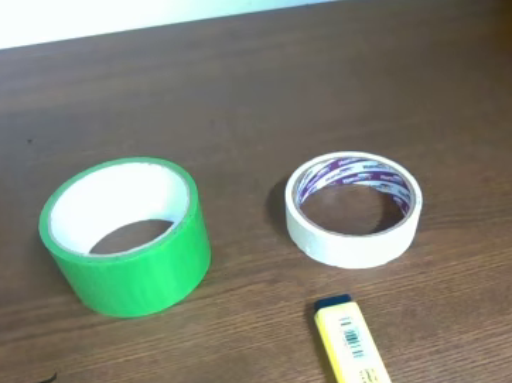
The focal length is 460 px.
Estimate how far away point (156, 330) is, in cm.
26.4
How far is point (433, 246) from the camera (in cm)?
30.5
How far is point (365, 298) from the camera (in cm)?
27.7
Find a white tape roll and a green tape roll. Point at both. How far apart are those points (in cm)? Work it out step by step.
White tape roll: pixel (351, 252), depth ≈ 28.2 cm
Green tape roll: pixel (132, 190), depth ≈ 30.0 cm
Gap in the image plane ≈ 14.6 cm
Depth gap = 30.0 - 28.2 = 1.8 cm
Total distance = √(gap in the image plane² + depth gap²) = √(14.6² + 1.8²) = 14.7 cm
